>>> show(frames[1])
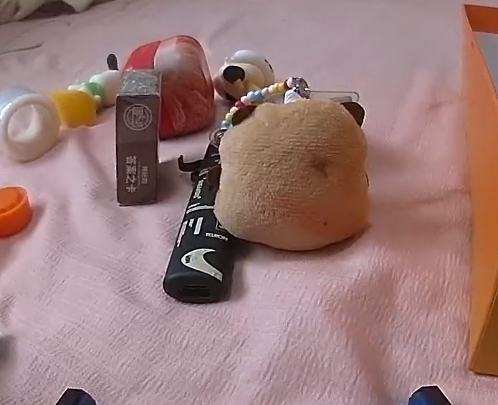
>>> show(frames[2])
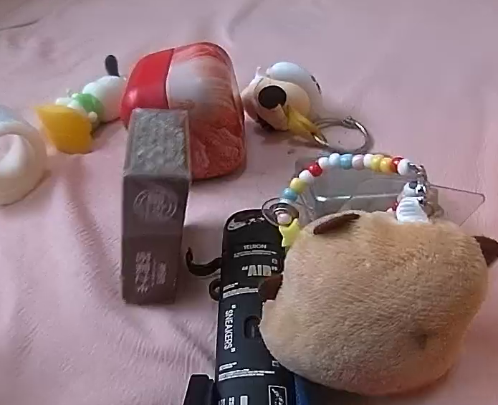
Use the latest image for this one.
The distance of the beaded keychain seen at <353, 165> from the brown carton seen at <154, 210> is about 6.0 cm.
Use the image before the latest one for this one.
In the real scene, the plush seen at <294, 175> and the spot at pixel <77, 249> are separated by 9.6 cm, point to point.
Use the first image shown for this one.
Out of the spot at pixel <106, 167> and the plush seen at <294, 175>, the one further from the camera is the spot at pixel <106, 167>.
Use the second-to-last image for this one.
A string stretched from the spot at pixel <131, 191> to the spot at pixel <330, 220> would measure 9.9 cm.
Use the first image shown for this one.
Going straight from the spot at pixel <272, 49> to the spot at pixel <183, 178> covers 21.7 cm.
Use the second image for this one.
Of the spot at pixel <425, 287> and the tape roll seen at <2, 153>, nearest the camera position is the spot at pixel <425, 287>.
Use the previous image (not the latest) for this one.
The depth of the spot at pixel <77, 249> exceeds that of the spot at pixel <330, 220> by 2.7 cm.
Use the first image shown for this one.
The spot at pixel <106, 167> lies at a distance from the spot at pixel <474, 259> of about 18.8 cm.
